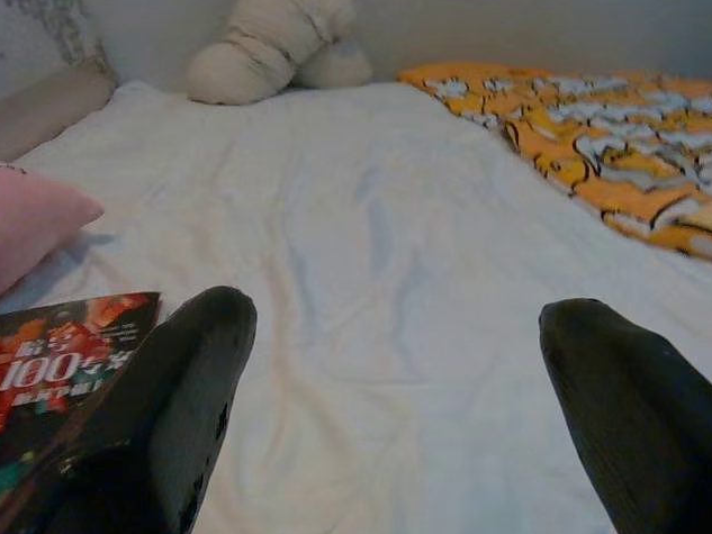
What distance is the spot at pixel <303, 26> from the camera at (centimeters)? Looking through the camera, the spot at pixel <303, 26> is about 100.9 cm away.
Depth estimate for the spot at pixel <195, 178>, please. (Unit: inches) The spot at pixel <195, 178> lies at roughly 25.1 in from the camera.
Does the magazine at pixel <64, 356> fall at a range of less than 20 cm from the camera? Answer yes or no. no
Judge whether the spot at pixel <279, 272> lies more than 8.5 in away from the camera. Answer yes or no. yes
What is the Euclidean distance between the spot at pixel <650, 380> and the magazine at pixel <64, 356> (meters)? The vector from the spot at pixel <650, 380> to the magazine at pixel <64, 356> has a length of 0.350 m.
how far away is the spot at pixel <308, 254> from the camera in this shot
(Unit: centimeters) The estimated depth of the spot at pixel <308, 254> from the camera is 45.7 cm.
